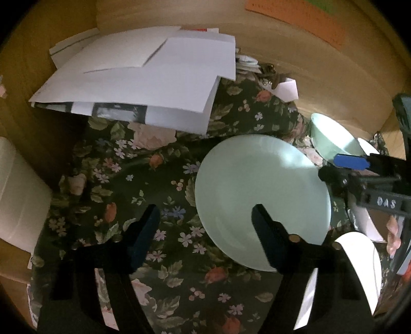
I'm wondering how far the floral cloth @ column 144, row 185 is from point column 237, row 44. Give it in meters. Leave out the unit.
0.261

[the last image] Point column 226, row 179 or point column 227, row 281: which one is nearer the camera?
point column 227, row 281

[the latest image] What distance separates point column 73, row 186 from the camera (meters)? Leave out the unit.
0.130

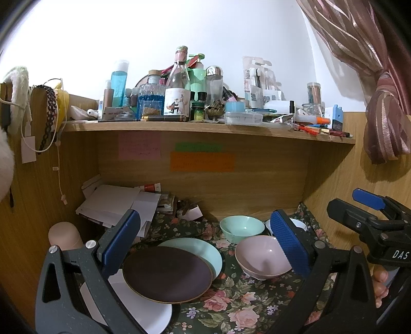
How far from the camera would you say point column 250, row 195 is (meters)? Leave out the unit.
0.540

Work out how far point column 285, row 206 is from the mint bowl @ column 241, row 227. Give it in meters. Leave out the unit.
0.213

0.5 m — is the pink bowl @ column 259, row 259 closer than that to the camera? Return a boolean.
true

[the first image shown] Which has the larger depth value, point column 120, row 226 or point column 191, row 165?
point column 191, row 165

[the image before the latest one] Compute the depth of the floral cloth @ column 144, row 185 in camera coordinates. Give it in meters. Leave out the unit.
0.174

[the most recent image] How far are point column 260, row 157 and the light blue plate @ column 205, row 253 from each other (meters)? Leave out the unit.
0.350

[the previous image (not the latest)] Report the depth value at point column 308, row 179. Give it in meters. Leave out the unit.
0.199

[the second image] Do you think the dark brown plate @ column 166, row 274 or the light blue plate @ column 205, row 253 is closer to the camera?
dark brown plate

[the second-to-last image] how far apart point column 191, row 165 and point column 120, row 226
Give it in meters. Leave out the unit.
0.113

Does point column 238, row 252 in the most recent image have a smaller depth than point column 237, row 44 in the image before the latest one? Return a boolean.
false

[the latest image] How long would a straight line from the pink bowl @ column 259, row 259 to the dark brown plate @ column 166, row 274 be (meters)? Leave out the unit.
0.243

